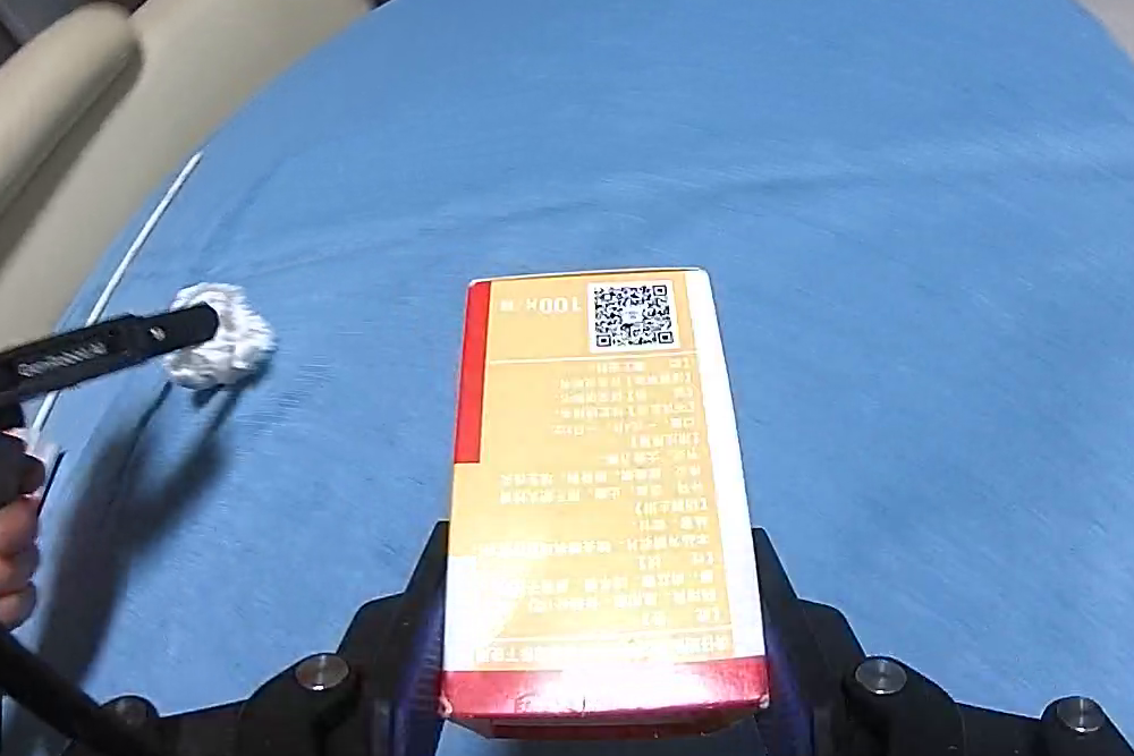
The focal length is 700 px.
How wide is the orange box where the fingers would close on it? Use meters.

0.047

